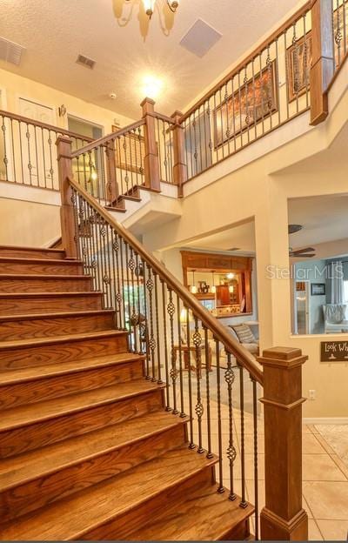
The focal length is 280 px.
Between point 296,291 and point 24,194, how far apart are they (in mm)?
7870

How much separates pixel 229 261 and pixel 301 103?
4068mm

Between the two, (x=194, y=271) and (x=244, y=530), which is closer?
(x=244, y=530)

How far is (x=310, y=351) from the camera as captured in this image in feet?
10.4

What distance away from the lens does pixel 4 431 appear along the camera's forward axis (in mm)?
1426

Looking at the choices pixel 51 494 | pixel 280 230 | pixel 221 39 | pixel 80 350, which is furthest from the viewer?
pixel 221 39

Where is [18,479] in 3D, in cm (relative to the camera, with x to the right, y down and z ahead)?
(-71, 96, 126)

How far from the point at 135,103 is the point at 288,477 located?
6.46 meters

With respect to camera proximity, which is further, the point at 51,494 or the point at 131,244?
the point at 131,244

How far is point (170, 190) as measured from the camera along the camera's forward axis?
4172 mm

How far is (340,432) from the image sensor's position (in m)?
2.96

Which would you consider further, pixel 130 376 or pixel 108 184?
pixel 108 184

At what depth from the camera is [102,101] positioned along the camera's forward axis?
223 inches

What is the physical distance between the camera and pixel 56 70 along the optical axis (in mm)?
4824

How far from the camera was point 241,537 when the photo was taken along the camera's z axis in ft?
4.71

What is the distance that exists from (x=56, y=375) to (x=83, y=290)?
3.66ft

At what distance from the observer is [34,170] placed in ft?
15.7

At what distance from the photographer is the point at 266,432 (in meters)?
1.34

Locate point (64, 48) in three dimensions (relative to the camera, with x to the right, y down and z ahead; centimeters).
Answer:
(-175, -357, 441)

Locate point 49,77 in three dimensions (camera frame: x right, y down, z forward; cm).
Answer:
(-225, -350, 498)

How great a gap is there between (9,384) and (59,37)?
198 inches

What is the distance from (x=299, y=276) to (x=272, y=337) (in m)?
6.90

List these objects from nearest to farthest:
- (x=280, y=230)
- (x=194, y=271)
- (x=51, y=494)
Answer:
(x=51, y=494)
(x=280, y=230)
(x=194, y=271)
